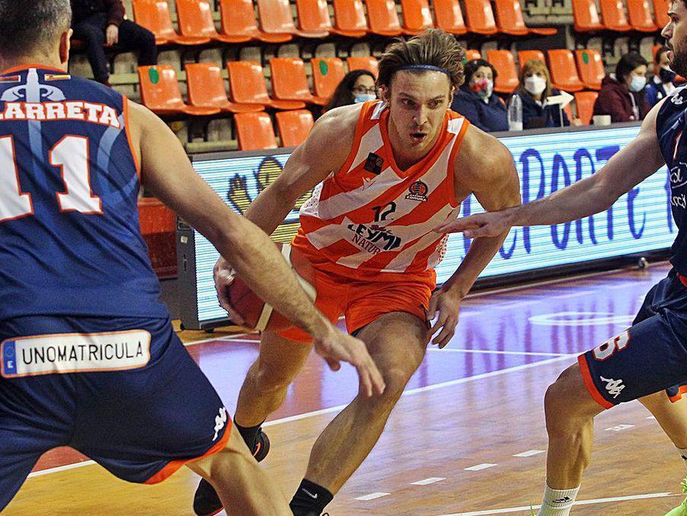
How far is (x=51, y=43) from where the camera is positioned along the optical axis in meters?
3.16

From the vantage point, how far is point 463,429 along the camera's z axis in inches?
248

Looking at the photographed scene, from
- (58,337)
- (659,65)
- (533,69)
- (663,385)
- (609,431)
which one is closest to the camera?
(58,337)

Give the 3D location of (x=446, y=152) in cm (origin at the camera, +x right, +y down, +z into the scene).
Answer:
(36, -37, 457)

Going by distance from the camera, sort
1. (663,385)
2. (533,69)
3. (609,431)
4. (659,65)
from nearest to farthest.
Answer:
(663,385) → (609,431) → (533,69) → (659,65)

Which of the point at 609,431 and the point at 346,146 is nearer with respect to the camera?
the point at 346,146

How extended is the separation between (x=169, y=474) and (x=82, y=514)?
1.92 m

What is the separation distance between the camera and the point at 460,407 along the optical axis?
6.80 m

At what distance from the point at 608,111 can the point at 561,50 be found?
2.84 metres

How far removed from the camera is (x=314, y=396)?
7223 millimetres

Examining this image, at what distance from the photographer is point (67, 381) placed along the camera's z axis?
3006 millimetres

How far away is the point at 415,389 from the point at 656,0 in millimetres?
11922

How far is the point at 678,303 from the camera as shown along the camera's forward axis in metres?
4.18

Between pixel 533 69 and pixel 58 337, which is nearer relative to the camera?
pixel 58 337

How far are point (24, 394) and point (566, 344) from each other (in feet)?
19.7

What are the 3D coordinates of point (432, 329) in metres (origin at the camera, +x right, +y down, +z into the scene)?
(0.31, 0.25, 4.55)

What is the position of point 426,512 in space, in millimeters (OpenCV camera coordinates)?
(307, 944, 4882)

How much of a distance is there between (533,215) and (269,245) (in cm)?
146

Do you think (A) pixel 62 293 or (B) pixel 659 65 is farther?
(B) pixel 659 65

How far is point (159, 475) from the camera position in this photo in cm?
322

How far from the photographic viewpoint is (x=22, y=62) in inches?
124

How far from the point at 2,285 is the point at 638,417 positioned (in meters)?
4.16

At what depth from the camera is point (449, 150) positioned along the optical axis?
4.57 metres
